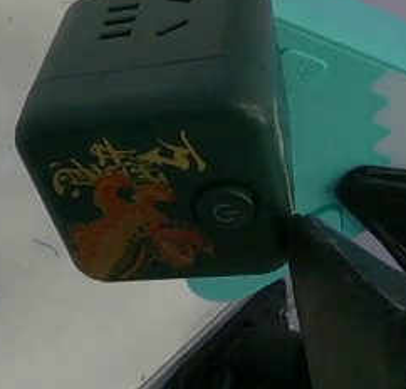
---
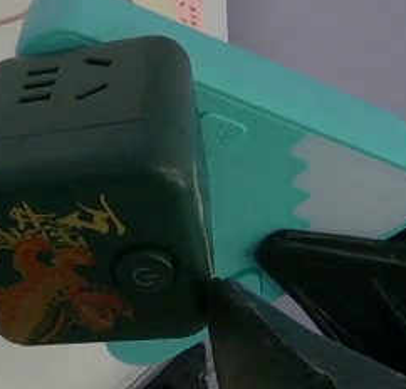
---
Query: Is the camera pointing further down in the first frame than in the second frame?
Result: yes
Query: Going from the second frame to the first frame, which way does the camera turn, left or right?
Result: left
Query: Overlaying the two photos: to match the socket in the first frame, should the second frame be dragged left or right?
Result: right
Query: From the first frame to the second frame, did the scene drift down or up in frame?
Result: down
